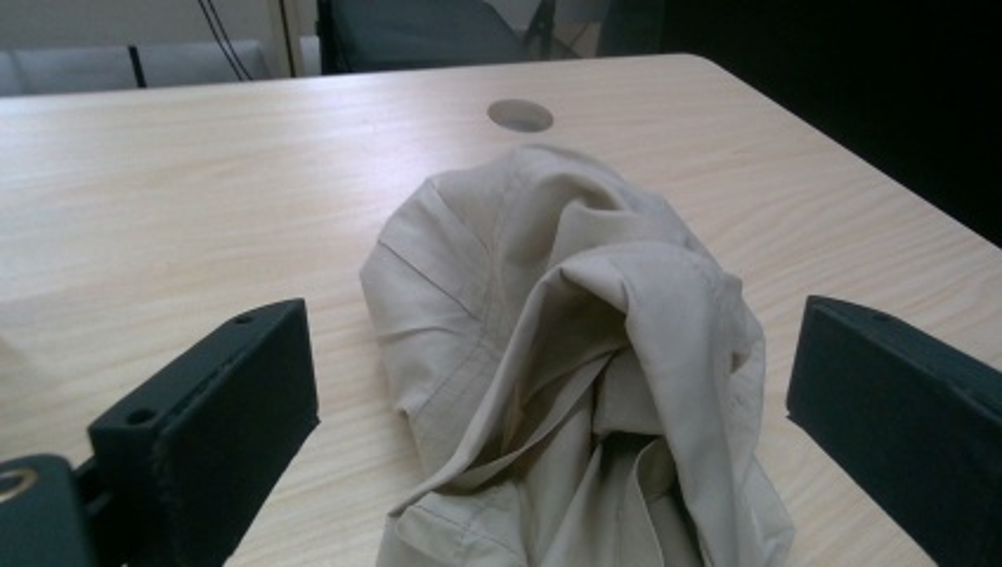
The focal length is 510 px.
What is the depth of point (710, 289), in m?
0.111
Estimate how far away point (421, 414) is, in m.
0.168
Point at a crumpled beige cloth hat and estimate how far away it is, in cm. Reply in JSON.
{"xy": [565, 355], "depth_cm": 12.1}
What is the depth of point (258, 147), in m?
0.312
